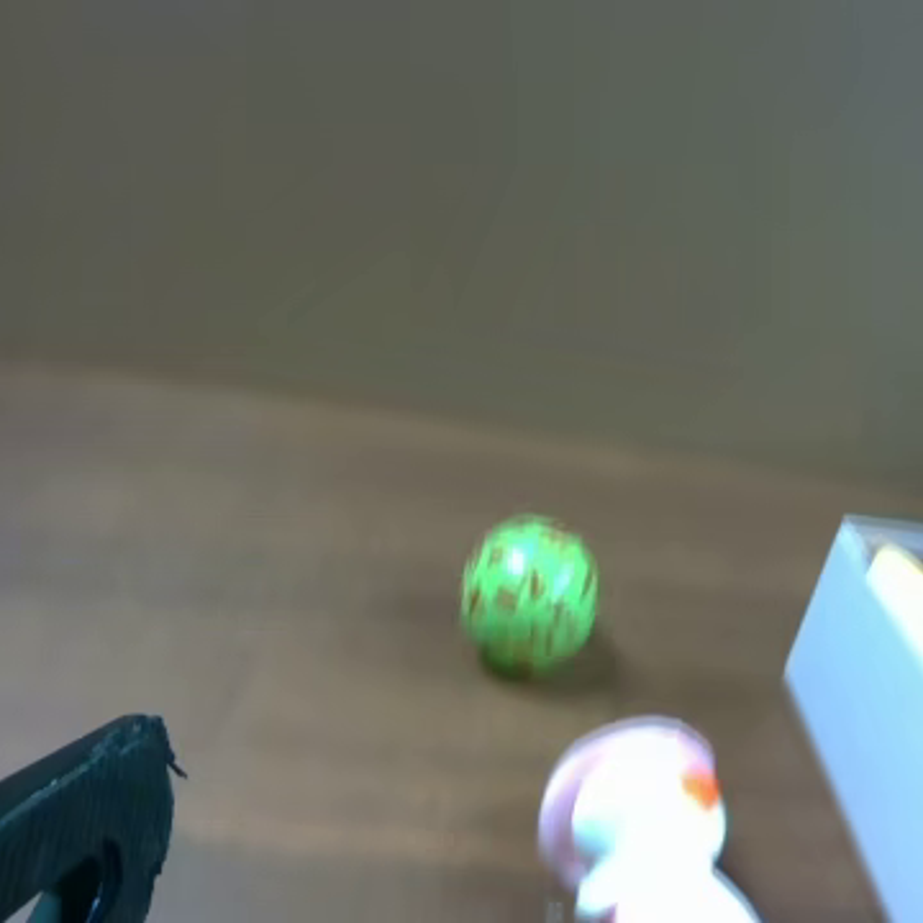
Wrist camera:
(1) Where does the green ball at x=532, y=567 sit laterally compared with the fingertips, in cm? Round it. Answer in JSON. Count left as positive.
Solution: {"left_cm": 2}
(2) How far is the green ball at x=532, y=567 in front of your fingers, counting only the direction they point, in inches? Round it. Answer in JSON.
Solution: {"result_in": 9}
